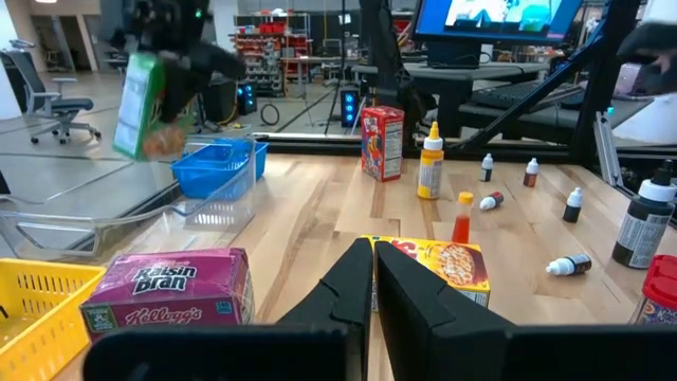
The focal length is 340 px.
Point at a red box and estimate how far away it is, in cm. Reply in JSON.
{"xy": [382, 118], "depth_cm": 60.0}
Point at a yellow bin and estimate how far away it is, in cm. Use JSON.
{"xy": [46, 287], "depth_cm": 32.9}
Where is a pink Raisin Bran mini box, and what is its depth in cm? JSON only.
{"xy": [186, 287], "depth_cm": 17.7}
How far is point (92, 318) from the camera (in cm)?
17.7
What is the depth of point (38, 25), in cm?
375.6
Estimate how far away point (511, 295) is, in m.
0.369
